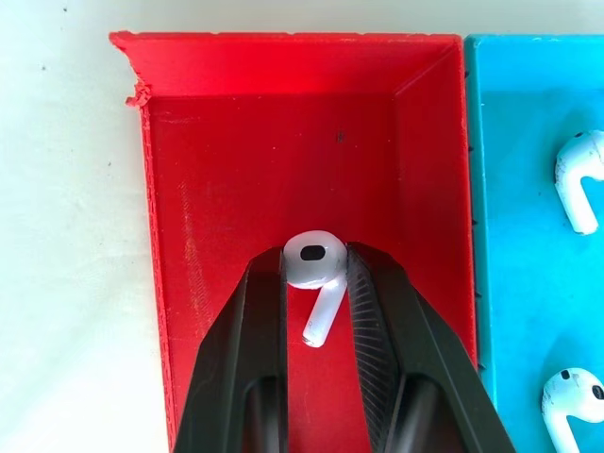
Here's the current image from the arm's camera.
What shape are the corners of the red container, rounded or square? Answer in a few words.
Roughly square corners
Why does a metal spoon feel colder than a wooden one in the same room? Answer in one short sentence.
Metal conducts heat away from your hand faster than wood does.
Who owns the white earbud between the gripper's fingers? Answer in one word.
Unknown
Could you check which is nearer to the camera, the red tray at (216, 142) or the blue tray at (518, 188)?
the red tray
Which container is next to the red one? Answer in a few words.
The blue one
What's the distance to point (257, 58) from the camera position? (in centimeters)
9.0 cm
